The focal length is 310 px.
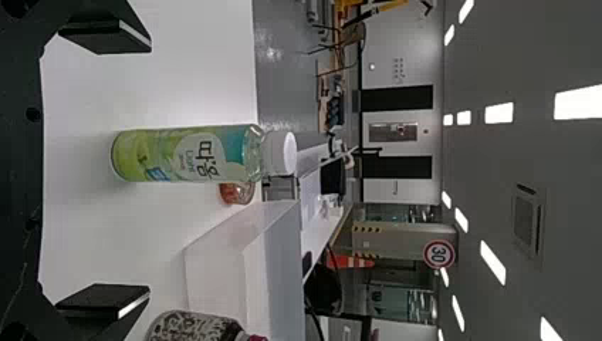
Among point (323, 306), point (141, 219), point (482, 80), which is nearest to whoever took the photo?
point (141, 219)

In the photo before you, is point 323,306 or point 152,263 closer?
point 152,263

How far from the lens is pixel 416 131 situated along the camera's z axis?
7.780 m

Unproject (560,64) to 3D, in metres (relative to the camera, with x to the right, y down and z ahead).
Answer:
(2.672, -1.083, 3.143)

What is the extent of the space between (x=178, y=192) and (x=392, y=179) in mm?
8376

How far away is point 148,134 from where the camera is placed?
29.7cm

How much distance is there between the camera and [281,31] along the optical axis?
3346mm

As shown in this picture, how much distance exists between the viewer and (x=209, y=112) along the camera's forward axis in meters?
0.476

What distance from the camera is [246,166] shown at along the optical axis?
267 mm

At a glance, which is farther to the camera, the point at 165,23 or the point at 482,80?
the point at 482,80

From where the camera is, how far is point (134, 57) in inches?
13.03

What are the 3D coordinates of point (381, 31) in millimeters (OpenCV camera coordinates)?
(1866, -3215, 7150)

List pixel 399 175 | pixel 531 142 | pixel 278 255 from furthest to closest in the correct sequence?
pixel 399 175 > pixel 531 142 > pixel 278 255

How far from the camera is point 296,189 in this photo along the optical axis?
128.2 centimetres

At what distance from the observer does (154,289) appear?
0.359m

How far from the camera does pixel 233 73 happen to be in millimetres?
550

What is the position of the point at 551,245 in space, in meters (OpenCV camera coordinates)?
(2.716, 0.823, 3.302)

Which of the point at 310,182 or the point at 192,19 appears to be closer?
the point at 192,19

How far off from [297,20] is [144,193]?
395.7 cm

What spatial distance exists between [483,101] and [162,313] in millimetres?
6006

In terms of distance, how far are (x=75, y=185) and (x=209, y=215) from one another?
0.225 m

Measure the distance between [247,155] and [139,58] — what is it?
0.188m

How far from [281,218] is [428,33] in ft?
25.037
